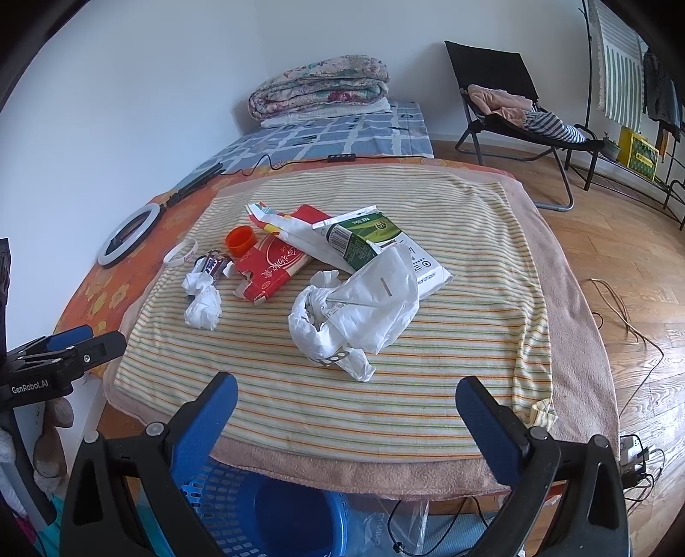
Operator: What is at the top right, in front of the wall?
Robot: A black folding chair
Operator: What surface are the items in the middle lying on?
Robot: They are lying on a striped cloth spread over a table.
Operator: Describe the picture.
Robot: Black and blue gripper jaws reach toward a cloth-covered table with wrappers, packets and crumpled white plastic on it, in a room with a bed, a folding chair and a wooden floor.
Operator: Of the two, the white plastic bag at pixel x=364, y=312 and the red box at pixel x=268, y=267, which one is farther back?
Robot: the red box
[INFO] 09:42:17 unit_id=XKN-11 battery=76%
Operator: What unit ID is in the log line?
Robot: The unit ID in the log line is XKN-11.
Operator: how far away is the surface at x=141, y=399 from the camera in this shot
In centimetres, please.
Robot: about 23.2 cm
